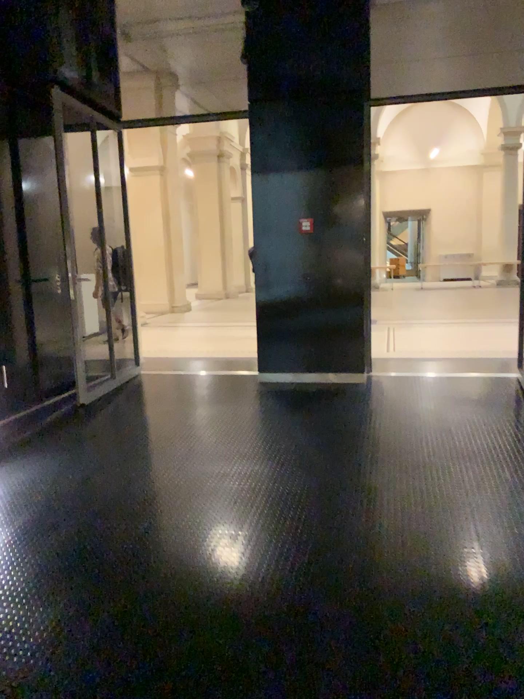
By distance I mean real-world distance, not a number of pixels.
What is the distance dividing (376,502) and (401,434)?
104 centimetres

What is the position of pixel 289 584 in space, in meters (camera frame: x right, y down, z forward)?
(0.11, 1.00, 2.46)

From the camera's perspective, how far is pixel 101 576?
2.58 m

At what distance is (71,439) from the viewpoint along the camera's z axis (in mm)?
4441

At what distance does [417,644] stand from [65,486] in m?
2.29

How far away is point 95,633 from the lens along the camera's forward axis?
222cm

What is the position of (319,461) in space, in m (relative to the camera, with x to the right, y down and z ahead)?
(0.36, 0.72, 3.69)

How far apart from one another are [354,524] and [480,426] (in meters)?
1.68

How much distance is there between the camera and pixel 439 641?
208 cm

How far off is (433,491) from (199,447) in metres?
1.62

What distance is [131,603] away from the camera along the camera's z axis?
2.38 meters

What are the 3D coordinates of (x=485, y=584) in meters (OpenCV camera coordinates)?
(0.92, 0.98, 2.40)

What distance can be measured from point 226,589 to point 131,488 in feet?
3.93

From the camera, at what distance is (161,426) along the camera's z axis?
458 cm

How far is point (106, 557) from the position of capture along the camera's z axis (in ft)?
8.95

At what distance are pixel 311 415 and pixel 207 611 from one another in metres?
2.39

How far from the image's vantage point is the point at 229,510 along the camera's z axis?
311 centimetres

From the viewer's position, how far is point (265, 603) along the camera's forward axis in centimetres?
235
